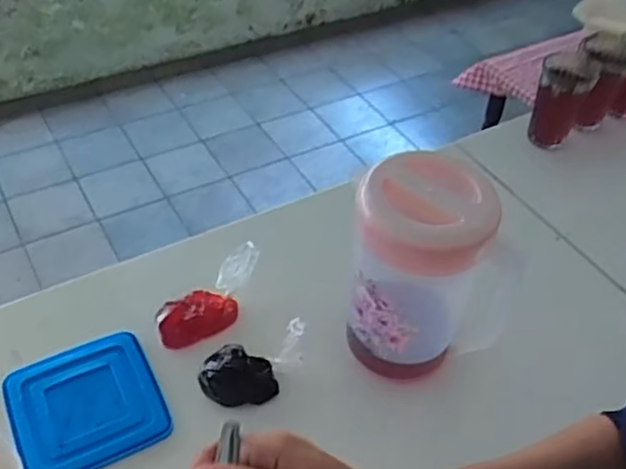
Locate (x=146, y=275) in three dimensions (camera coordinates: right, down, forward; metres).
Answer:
(-0.197, 0.048, 0.808)

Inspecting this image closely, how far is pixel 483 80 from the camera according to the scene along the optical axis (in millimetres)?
1810

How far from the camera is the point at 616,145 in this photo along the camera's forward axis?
3.392ft

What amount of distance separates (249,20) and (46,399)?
2.128 metres

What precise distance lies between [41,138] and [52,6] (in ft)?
1.386

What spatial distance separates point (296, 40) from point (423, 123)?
716mm

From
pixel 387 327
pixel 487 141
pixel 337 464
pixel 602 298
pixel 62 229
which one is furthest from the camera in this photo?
pixel 62 229

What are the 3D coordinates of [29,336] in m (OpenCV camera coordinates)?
(-0.315, 0.114, 0.763)

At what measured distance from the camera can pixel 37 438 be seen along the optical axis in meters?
0.641

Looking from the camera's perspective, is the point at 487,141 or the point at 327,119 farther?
the point at 327,119

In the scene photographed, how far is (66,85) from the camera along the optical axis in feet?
7.612

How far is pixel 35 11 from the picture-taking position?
2.151 metres

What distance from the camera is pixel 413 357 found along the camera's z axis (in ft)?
2.198

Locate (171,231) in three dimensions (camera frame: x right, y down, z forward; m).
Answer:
(-0.396, -0.009, 1.898)

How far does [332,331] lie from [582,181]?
0.470 meters

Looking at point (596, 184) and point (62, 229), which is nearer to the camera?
point (596, 184)

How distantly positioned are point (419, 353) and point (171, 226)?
1347mm

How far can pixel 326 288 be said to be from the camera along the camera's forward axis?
841 mm

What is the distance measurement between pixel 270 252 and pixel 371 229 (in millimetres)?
271

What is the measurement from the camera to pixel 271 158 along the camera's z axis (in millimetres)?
2100

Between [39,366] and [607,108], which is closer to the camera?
[39,366]

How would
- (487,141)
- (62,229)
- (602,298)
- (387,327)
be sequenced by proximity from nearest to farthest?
1. (387,327)
2. (602,298)
3. (487,141)
4. (62,229)

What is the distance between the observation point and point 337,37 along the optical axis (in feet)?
9.082
